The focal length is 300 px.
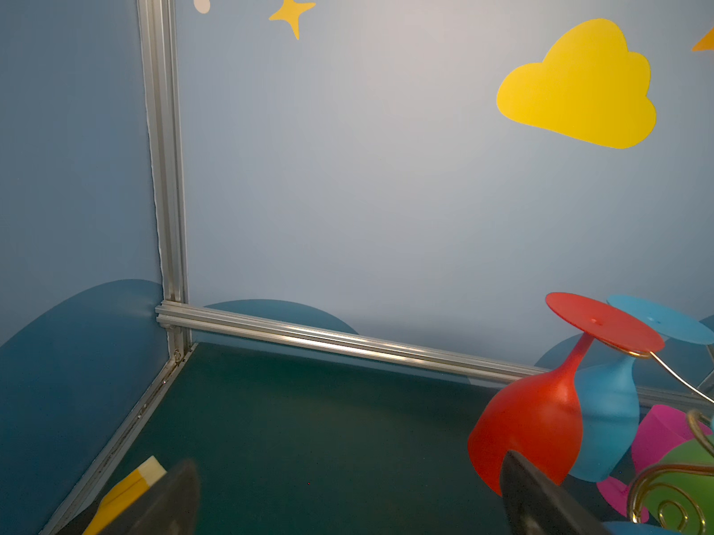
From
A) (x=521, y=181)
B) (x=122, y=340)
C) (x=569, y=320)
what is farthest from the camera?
(x=521, y=181)

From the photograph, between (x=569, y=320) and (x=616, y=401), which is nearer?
(x=569, y=320)

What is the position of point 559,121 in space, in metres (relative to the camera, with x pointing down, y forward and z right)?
(-0.201, 0.488, 0.304)

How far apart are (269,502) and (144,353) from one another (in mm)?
311

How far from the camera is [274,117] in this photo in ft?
1.51

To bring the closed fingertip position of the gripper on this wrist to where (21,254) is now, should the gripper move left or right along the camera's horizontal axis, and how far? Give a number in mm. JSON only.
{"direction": "left", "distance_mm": 327}

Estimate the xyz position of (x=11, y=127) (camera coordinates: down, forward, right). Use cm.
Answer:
(-11.8, 27.4, -31.2)

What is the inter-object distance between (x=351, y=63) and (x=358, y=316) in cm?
38.7

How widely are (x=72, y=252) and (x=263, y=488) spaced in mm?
360

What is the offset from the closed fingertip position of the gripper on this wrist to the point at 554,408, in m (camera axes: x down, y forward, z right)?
(0.044, 0.145, 0.159)

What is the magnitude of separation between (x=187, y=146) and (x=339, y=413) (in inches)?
18.50

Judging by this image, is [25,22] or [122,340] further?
[122,340]

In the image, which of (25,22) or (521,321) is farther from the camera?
(521,321)

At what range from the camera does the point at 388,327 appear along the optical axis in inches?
23.98

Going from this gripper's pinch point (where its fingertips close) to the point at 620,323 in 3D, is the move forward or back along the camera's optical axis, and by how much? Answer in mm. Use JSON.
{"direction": "forward", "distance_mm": 134}

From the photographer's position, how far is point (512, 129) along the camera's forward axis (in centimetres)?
48.9

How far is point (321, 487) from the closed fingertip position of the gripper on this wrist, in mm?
380

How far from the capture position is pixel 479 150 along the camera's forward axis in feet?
1.63

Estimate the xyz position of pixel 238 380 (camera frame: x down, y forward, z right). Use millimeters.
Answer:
(190, 512, -212)

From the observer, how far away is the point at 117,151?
40.2 centimetres

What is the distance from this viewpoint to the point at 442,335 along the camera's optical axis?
622 mm

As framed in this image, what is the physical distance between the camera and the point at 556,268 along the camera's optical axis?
1.902 ft

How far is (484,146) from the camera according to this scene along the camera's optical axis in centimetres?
49.4

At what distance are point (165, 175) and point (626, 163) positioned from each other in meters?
0.73

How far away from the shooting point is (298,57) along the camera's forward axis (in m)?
0.44

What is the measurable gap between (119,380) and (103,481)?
0.432ft

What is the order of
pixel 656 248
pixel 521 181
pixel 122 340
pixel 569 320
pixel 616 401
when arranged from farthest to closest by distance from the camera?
1. pixel 656 248
2. pixel 521 181
3. pixel 122 340
4. pixel 616 401
5. pixel 569 320
